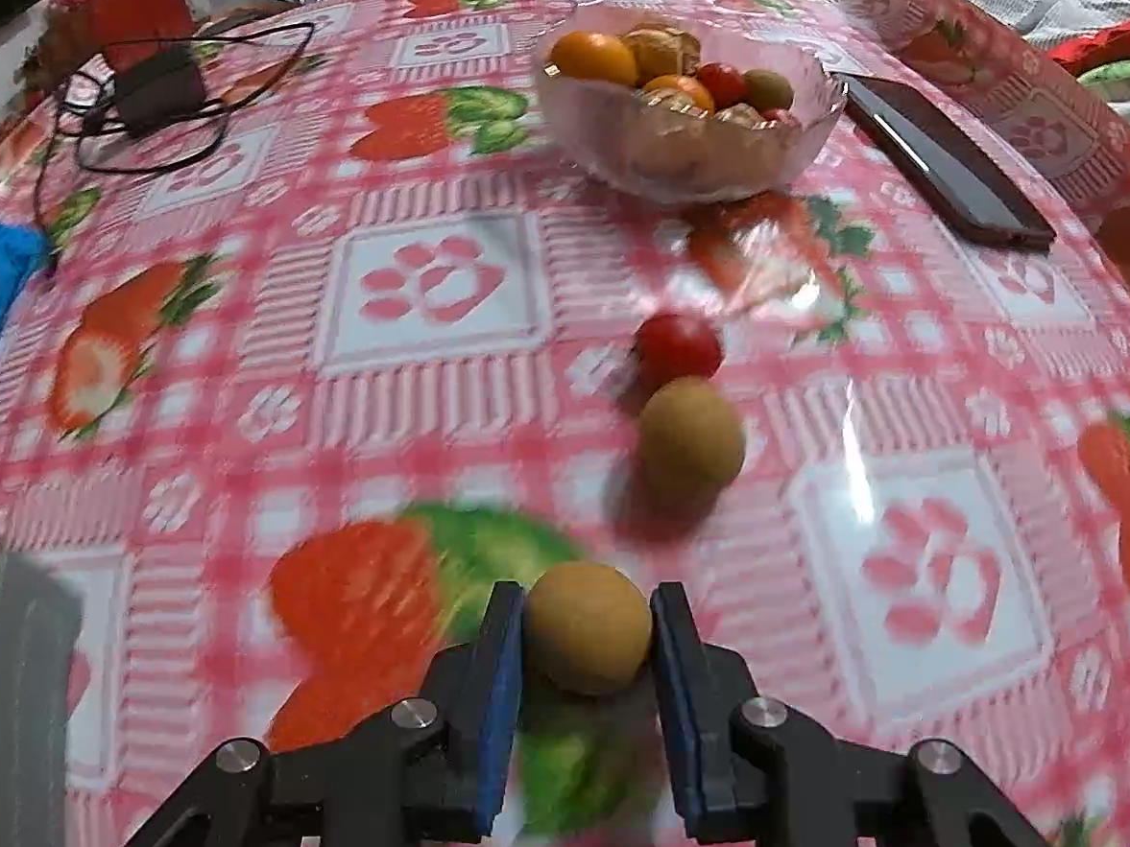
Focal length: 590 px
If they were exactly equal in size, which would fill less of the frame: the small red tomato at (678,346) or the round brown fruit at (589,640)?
the small red tomato

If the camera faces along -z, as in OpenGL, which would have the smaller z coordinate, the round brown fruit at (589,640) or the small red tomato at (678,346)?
the small red tomato

